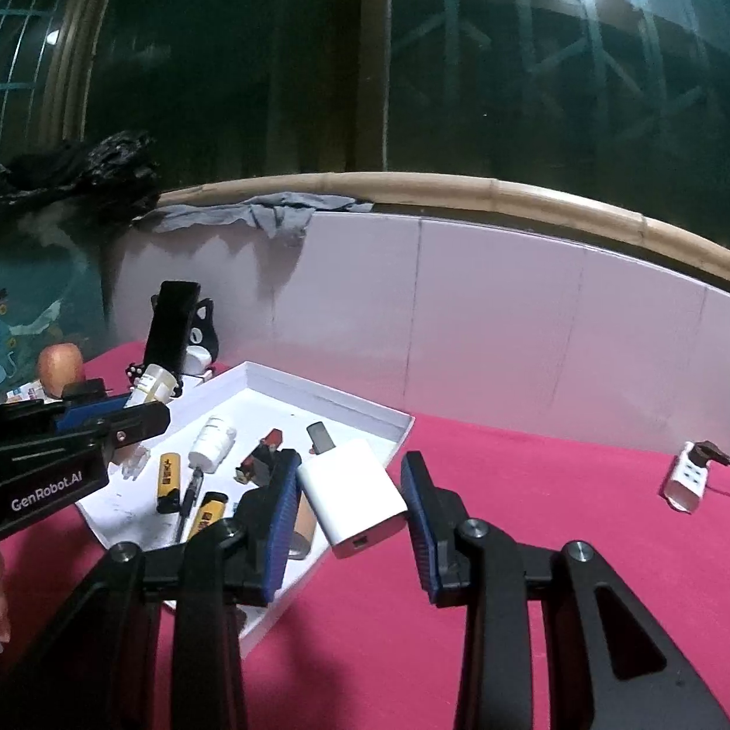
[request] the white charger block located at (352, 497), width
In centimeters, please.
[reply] 2.4
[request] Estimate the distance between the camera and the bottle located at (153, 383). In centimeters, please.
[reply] 18.0
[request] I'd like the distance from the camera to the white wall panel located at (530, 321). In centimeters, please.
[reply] 38.5
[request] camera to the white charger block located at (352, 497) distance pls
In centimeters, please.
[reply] 10.0
